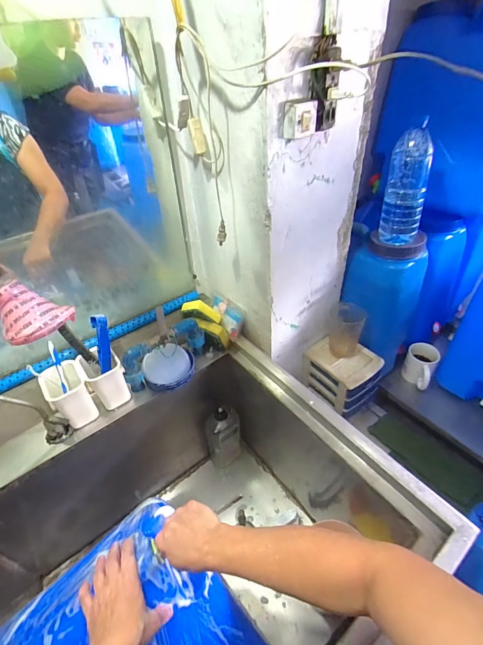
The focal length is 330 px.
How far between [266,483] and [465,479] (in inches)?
20.38

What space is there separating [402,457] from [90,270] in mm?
868

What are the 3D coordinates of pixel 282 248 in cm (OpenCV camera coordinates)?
(8.0, -14.4, 64.6)

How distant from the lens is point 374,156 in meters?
0.993

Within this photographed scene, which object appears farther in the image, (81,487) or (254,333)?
(81,487)

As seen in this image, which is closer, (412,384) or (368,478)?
(368,478)

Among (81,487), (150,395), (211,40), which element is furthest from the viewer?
(81,487)

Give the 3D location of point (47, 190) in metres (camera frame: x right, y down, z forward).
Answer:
(-0.722, -0.490, 1.232)

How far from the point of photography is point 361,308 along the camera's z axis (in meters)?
0.858

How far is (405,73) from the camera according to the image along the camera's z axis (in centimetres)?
84.5

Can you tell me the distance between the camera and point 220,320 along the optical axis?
2.735ft

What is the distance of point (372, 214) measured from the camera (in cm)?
98.8

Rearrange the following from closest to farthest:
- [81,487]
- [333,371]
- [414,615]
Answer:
[414,615]
[333,371]
[81,487]

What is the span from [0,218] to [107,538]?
0.581 meters

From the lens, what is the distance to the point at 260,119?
19.35 inches

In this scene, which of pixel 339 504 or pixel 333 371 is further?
pixel 339 504

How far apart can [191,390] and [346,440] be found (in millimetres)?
520

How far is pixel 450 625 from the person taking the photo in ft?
0.772

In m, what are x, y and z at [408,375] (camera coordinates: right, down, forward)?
(0.515, 0.165, 1.026)

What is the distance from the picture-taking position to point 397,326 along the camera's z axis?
0.913 m

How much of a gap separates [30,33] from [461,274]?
7.153 ft

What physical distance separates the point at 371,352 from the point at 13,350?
2.813 feet

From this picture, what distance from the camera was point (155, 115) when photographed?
661 millimetres
